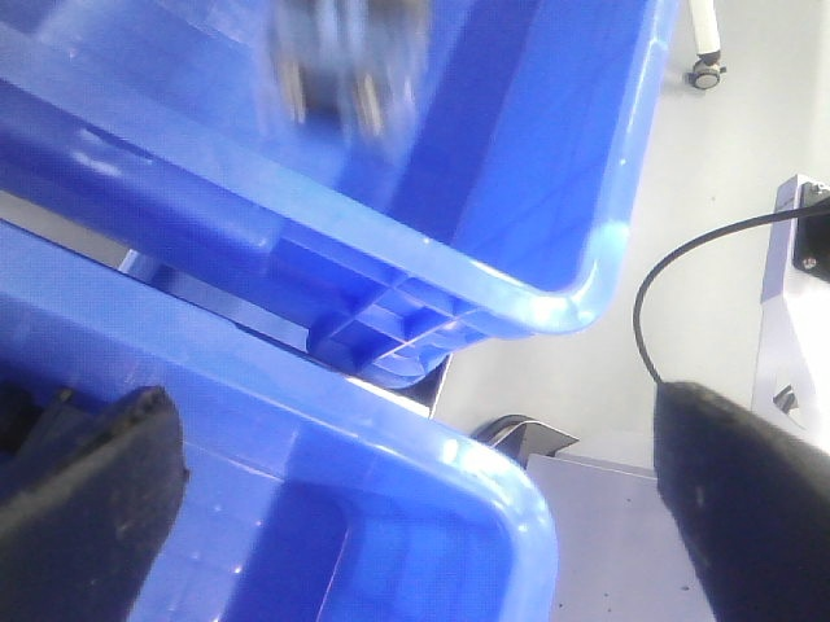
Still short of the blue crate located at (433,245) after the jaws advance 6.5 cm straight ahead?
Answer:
yes
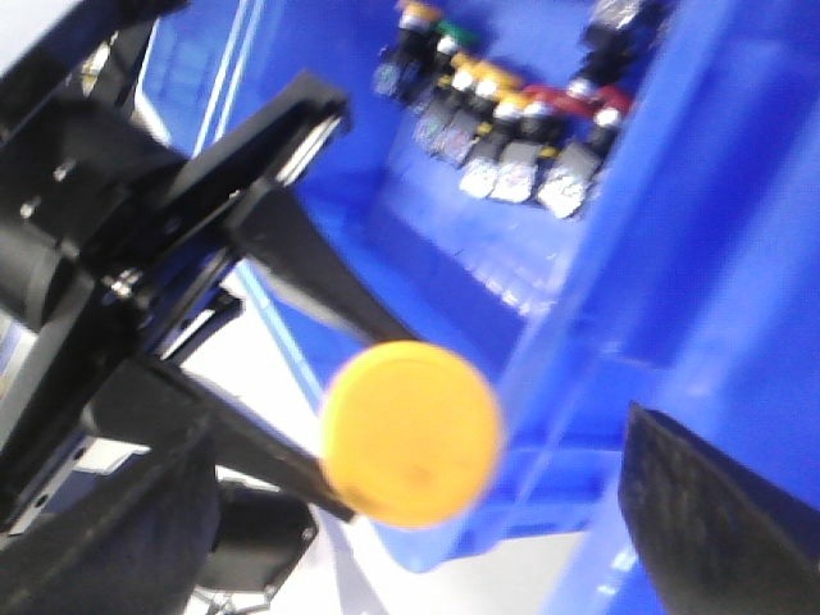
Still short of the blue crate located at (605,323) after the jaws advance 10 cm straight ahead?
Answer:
no
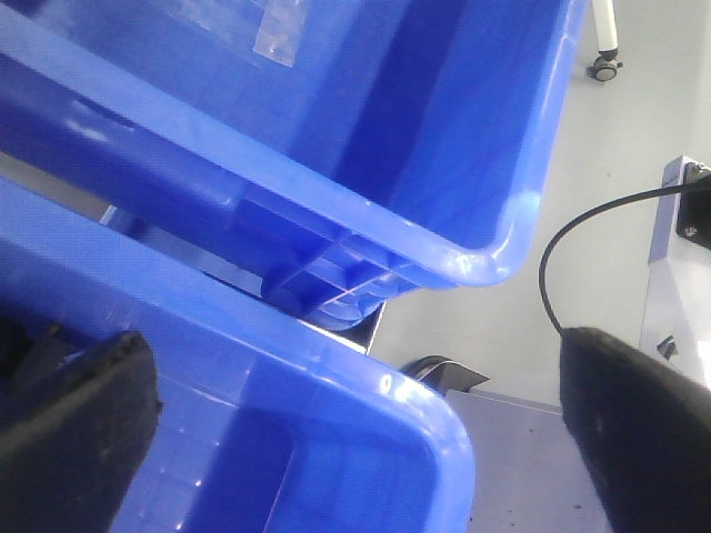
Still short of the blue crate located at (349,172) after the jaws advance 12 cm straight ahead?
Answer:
yes
